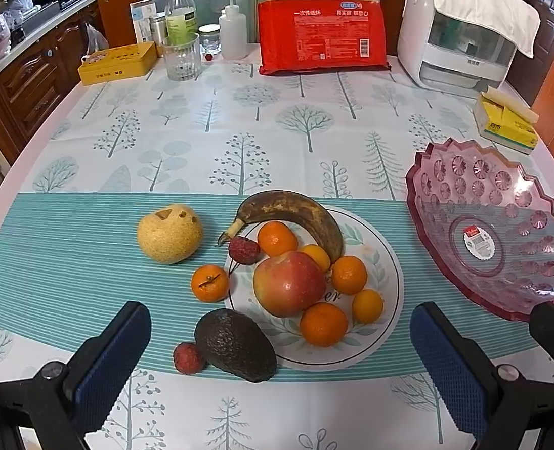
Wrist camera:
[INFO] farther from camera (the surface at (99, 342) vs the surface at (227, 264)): the surface at (227, 264)
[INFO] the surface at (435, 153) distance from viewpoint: 37.6 cm
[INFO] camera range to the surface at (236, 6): 54.6 cm
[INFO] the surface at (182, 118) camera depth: 50.2 cm
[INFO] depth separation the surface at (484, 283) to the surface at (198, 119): 17.8 cm
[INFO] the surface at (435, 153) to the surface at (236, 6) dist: 51.0 cm
